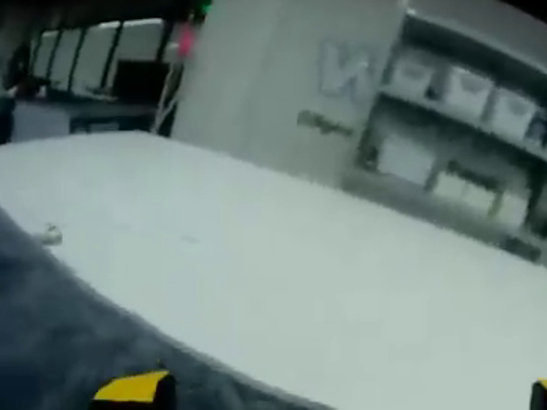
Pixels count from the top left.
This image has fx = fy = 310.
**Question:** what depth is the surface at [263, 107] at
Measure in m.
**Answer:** 2.865

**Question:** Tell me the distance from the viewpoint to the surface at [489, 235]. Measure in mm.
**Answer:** 2269

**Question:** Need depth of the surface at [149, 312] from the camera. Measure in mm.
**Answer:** 251

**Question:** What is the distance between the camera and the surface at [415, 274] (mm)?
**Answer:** 454

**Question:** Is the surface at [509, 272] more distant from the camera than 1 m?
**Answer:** nope

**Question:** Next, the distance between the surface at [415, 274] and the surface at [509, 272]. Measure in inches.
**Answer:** 13.6

